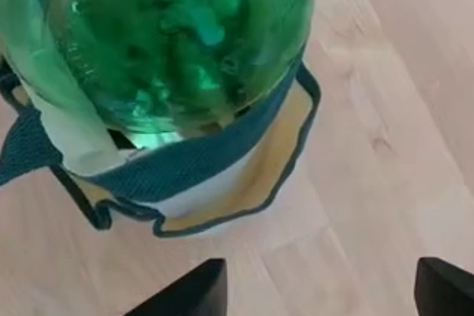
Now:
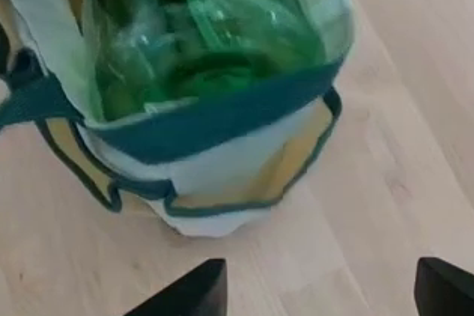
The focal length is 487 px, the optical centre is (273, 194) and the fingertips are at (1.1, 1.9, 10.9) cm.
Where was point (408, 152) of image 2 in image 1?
[393, 110]
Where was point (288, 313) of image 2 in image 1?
[270, 273]
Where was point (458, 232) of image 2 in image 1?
[442, 193]
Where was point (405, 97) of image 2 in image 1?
[390, 53]
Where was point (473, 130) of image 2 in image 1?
[458, 88]
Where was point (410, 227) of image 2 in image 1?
[394, 187]
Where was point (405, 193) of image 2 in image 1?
[389, 151]
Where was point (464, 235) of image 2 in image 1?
[448, 197]
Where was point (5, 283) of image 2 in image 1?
out of view
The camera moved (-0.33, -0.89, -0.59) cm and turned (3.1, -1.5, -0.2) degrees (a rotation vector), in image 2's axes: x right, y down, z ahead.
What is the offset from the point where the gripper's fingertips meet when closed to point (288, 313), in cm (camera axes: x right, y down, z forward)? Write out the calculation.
Same point in image 1: (270, 273)
Lens distortion: small
With the camera's turn undone = (270, 273) rotated by (-3.1, 1.5, 0.2) degrees = (282, 300)
Disparity in y = 300 − 313 = -13 px
Pixels from centre = 300 − 194 = 106 px
Depth = (focal length × move down − pixels from centre × move ahead) / disparity = (487 × (-0.89) − 106 × (-0.59)) / (-13) = (-433.43 − (-62.54)) / (-13) = -370.89 / (-13) = 28.5 cm
Right of the camera = (x − centre x) × depth / focal length = (288 − 273) × 28.5 / 487 = 0.9 cm
Down from the camera = (y − centre y) × depth / focal length = (313 − 194) × 28.5 / 487 = 7.0 cm
Offset = (right, down, depth) − fingertips = (0.9, 7.0, 28.5) − (1.1, 1.9, 10.9) = (-0.2, 5.1, 17.6) cm
Between the fingers? no
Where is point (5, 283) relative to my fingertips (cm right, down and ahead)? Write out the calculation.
Same point in image 1: out of view, so can't triangulate
Depth by eye ≈ 27.6 cm
Right of the camera ≈ -15.4 cm
Down from the camera ≈ 5.1 cm
Offset = (right, down, depth) − fingertips = (-15.4, 5.1, 27.6) − (1.1, 1.9, 10.9) = (-16.5, 3.2, 16.7) cm
Between the fingers? no
